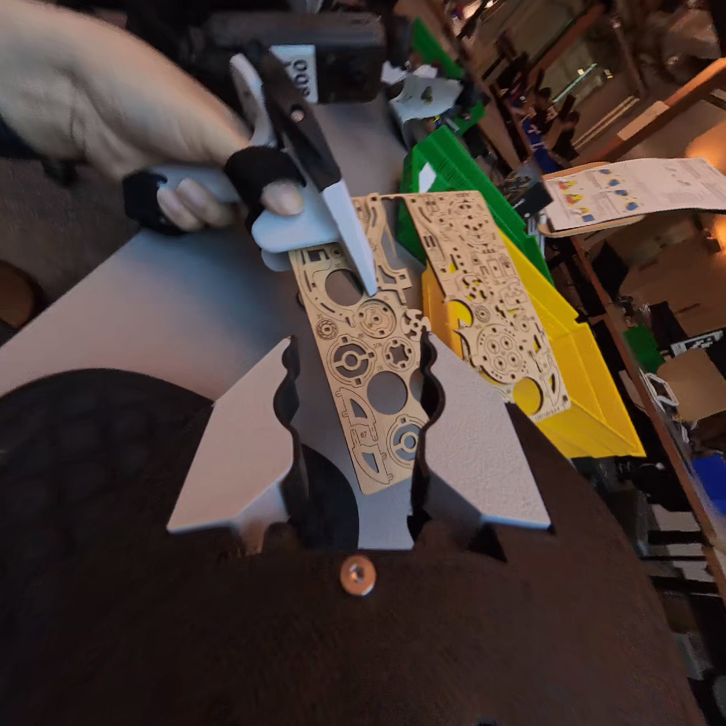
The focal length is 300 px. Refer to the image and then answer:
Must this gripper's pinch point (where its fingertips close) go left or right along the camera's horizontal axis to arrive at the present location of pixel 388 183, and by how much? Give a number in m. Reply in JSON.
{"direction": "right", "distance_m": 0.043}

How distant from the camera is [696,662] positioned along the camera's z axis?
75.84 inches

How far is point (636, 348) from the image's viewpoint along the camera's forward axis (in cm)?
182.7

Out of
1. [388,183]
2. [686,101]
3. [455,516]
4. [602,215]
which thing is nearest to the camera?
[455,516]

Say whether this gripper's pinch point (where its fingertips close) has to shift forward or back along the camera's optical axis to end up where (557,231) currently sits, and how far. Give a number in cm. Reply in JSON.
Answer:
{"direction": "forward", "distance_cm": 65.5}

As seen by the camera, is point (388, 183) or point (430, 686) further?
point (388, 183)

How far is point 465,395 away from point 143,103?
196mm

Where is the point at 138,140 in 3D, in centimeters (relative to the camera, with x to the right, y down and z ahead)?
(-11.6, -11.5, 15.7)

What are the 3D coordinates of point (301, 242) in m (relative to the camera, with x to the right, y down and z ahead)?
(-0.036, -0.070, 0.178)

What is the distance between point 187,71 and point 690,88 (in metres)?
5.687

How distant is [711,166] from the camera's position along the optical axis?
836 mm

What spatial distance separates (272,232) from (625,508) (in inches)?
22.19

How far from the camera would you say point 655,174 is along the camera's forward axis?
32.74 inches

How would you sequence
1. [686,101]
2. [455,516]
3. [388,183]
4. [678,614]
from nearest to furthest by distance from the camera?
[455,516]
[388,183]
[678,614]
[686,101]

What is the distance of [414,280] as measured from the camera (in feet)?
1.340

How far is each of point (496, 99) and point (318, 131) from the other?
6045 mm

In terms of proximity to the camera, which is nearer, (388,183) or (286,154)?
(286,154)

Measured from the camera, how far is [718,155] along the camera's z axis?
4.654m

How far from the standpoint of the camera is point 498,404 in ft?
0.303

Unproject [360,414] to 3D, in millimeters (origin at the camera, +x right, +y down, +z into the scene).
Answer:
(-2, 30, 174)

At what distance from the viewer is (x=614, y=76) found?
4792 millimetres

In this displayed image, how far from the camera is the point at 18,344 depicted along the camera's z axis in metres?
0.137

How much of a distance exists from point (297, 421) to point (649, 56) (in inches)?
305.80

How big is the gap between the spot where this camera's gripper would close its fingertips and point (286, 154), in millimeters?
113

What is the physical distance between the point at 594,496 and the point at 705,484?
6.886 ft

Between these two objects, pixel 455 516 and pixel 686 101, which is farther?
pixel 686 101

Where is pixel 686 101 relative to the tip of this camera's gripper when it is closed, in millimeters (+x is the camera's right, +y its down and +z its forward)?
(3671, -2949, 3302)
